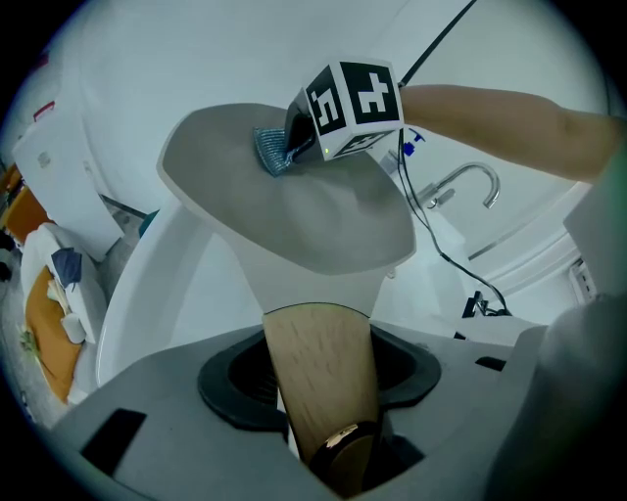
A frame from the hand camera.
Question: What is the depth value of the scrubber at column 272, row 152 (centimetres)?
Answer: Estimated at 21.7 centimetres.

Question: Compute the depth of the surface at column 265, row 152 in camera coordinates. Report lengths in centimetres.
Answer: 21.1 centimetres, roughly.

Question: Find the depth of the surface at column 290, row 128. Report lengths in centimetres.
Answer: Looks like 18.8 centimetres.

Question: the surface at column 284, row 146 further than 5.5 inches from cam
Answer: yes

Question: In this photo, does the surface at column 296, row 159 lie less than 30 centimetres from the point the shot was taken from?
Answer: yes

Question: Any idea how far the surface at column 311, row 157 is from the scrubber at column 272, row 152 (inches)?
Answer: My estimate is 2.7 inches.

